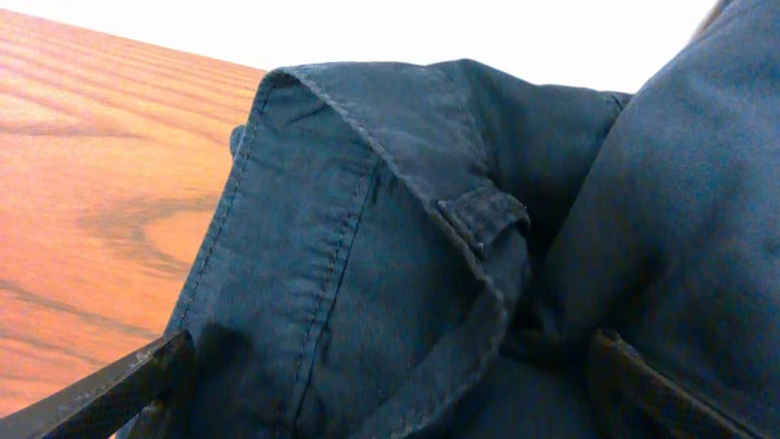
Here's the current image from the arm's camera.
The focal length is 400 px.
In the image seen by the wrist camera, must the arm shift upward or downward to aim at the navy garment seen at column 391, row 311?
Move the hand up.
